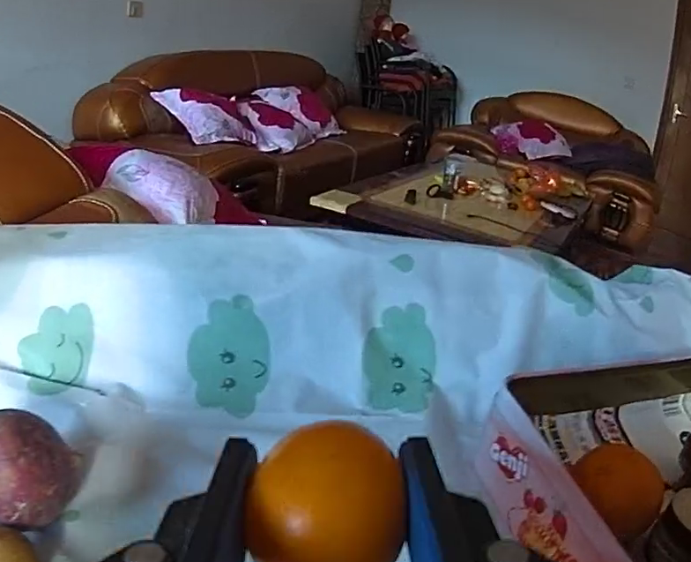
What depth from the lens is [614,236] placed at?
10.151 feet

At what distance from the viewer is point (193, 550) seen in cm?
7.7

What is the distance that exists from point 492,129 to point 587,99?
1.03 metres

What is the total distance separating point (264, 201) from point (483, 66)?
2.82 m

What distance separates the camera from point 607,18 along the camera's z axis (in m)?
3.58

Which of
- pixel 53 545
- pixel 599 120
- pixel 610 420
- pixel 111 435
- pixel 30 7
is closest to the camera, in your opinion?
pixel 53 545

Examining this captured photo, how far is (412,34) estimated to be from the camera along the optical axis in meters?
4.28

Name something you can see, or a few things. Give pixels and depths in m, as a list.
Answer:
- cloth-covered table [255,333]: 0.281 m
- pink box [537,509]: 0.192 m
- small yellow-brown fruit [8,558]: 0.139 m
- purple fruit [18,480]: 0.156 m

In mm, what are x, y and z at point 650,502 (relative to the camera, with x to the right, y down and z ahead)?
(132, 92, 190)

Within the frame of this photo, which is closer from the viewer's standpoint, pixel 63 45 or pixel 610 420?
pixel 610 420

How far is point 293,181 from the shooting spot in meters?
2.37

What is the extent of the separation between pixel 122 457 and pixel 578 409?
234 millimetres

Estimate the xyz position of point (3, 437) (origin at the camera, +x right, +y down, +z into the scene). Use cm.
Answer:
(-12.4, 5.5, 16.1)

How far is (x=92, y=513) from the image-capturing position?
0.19 m

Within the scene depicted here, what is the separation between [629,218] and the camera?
3026 mm

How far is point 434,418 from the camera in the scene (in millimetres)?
262

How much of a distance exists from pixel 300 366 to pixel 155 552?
20.5 cm

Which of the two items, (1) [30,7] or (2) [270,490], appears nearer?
(2) [270,490]
